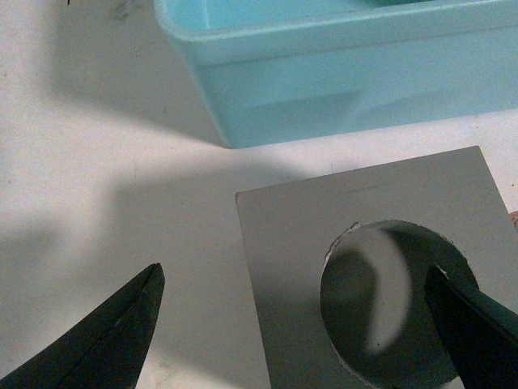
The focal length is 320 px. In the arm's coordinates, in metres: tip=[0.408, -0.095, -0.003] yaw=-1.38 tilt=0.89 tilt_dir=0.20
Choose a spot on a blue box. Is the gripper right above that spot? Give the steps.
Blue box: pixel (285, 70)
Where the gripper would land: (286, 267)
Error right in the picture ≈ 0.000 m
Error up in the picture ≈ 0.075 m
Picture right, in the arm's axes = (cos(yaw), sin(yaw)) = (cos(-1.38), sin(-1.38)) = (0.190, -0.982)
Picture up, in the arm's axes = (-sin(yaw), cos(yaw)) = (0.982, 0.190)
Move = error right × picture right + error up × picture up = 0.000 × (0.190, -0.982) + 0.075 × (0.982, 0.190) = (0.074, 0.014) m
Target = tip + move = (0.408, -0.095) + (0.074, 0.014) = (0.482, -0.081) m
Length of the move = √(0.074² + 0.014²) = 0.075 m
Lined up (within 0.02 m)? 0.075 ≥ 0.02, so no
